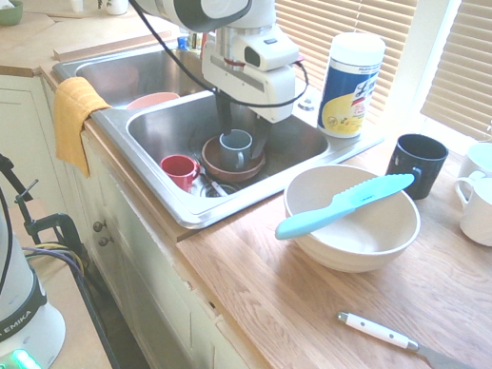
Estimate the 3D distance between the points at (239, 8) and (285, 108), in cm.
15.5
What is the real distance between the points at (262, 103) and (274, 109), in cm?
2.9
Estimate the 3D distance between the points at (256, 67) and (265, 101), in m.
0.05
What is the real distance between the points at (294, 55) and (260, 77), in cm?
5.7
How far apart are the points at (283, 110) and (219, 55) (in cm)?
15.1
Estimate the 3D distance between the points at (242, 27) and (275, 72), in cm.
7.8
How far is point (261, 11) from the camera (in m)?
0.50
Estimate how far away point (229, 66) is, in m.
0.60
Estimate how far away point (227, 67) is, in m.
0.60
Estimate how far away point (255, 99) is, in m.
0.56
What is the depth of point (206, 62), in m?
0.65
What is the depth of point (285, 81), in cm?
51.5
